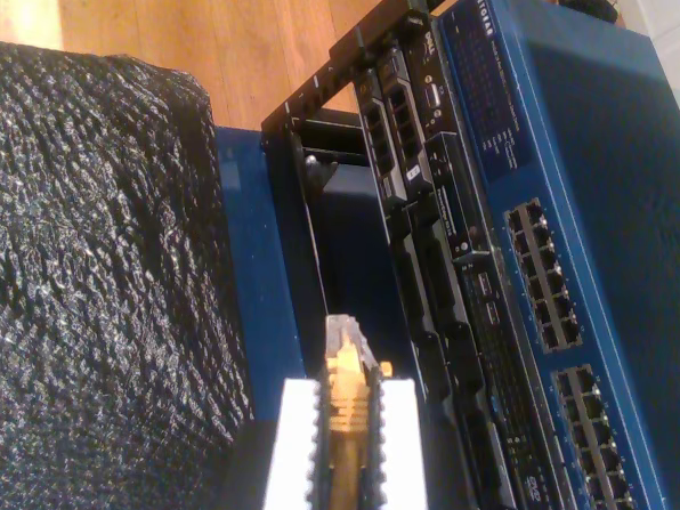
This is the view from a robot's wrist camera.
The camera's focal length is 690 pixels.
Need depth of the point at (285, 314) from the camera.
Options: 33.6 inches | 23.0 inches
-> 23.0 inches
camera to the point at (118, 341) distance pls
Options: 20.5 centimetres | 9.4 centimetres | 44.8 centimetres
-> 44.8 centimetres
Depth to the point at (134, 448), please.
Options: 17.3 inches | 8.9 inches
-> 17.3 inches
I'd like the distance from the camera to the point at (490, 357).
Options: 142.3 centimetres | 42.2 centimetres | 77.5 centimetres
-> 42.2 centimetres
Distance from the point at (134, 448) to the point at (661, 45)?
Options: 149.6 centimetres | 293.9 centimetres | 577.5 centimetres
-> 293.9 centimetres
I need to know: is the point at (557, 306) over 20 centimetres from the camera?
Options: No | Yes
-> Yes
